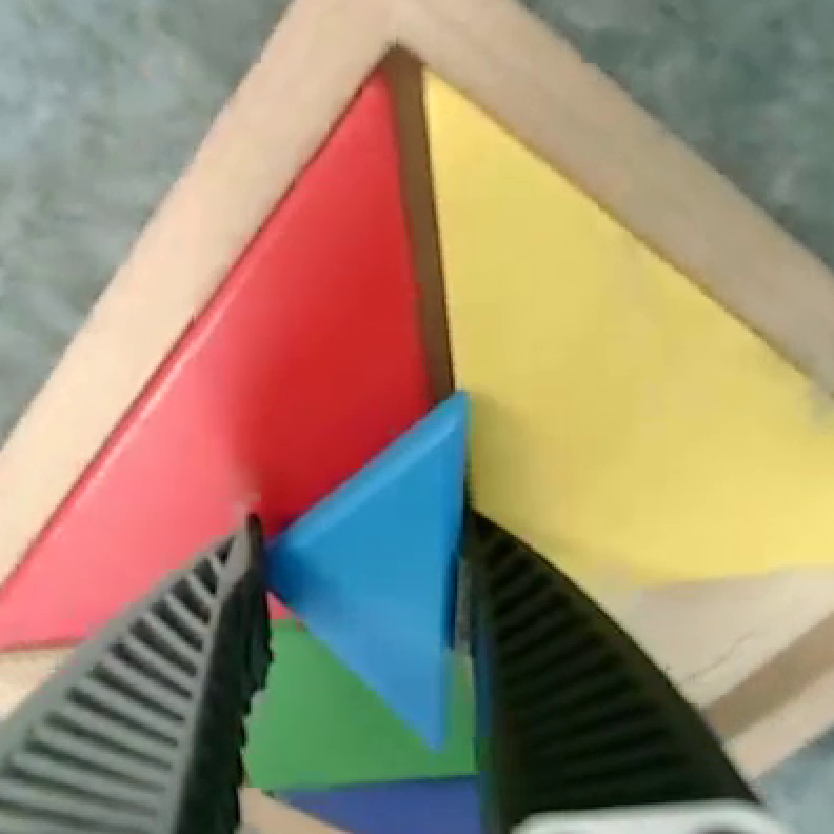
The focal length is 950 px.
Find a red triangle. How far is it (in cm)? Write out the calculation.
Pixel: (295, 380)
Edge pixels: (166, 358), (338, 483)
Size in the image = sqrt((338 - 166)^2 + (483 - 358)^2) = 213 px
Actual size ≈ 2.7 cm
Distance from the camera = focal length * actual size / size in the image = 950 * 2.7 / 213 = 12.0 cm
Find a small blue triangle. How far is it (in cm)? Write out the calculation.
Pixel: (365, 565)
Edge pixels: (269, 557), (454, 570)
Size in the image = sqrt((454 - 269)^2 + (570 - 557)^2) = 185 px
Actual size ≈ 2.4 cm
Distance from the camera = focal length * actual size / size in the image = 950 * 2.4 / 185 = 12.3 cm
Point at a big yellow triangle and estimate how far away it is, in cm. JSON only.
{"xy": [651, 445], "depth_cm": 12.2}
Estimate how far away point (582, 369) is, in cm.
11.6
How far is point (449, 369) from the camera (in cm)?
11.6
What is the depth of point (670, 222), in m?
0.11
